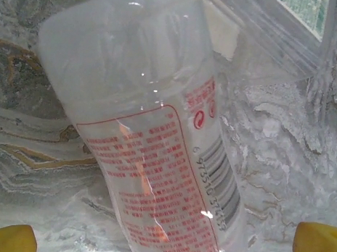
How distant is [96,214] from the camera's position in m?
0.135

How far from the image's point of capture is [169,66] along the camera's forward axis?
87 millimetres

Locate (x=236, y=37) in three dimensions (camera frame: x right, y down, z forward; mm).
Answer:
(46, -60, 196)

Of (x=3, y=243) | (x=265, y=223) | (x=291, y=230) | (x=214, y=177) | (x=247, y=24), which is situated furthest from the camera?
(x=291, y=230)

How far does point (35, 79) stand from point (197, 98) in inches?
2.70

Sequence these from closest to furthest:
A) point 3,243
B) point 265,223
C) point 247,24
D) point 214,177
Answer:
point 3,243
point 214,177
point 247,24
point 265,223

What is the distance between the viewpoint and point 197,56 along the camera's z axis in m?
0.093

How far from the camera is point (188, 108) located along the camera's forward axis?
9.2 centimetres

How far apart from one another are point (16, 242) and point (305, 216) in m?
0.262

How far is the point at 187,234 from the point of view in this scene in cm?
10.6

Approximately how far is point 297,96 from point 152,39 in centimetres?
20.4

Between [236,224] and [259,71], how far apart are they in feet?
0.435

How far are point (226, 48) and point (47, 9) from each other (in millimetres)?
114

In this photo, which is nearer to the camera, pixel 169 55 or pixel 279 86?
pixel 169 55

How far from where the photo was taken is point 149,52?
84mm

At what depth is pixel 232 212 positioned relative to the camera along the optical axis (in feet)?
0.376

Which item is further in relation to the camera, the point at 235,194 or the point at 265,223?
the point at 265,223

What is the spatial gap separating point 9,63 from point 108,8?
55mm

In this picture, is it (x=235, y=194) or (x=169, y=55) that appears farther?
(x=235, y=194)

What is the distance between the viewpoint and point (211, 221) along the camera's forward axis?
0.107m

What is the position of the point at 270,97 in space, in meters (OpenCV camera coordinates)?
(0.079, -0.022, 0.225)

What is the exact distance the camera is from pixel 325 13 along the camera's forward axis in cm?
14.8

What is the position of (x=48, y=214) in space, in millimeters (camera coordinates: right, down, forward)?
(-52, 39, 120)
